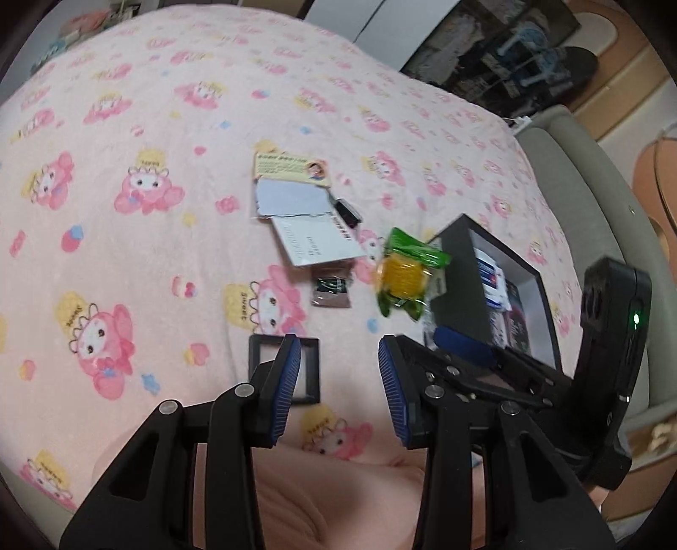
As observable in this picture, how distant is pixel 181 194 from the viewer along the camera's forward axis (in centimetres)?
24.5

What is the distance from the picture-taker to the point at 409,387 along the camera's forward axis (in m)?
0.08

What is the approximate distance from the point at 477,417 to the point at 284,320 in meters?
0.22

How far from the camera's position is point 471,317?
0.924 feet

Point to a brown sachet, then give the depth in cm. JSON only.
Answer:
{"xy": [332, 292], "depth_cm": 29.5}

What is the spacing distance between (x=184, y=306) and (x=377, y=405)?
23.2 cm

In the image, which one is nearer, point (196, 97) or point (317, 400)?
point (317, 400)

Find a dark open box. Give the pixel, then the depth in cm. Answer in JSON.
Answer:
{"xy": [455, 275], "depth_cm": 32.9}

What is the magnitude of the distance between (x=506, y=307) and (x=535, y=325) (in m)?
0.14

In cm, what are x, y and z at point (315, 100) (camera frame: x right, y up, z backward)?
(-4.4, 35.5, -43.7)

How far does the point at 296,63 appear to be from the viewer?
1.612ft

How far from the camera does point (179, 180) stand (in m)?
0.25

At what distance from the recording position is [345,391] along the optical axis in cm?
26.3

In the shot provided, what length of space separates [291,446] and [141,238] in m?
0.26

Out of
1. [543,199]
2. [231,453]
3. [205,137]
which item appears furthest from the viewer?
[543,199]

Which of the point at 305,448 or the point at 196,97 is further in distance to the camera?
the point at 196,97

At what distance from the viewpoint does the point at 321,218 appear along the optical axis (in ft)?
1.01

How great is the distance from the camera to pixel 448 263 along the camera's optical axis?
0.35m

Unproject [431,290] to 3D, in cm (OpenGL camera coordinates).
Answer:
(13.8, -2.1, -36.2)
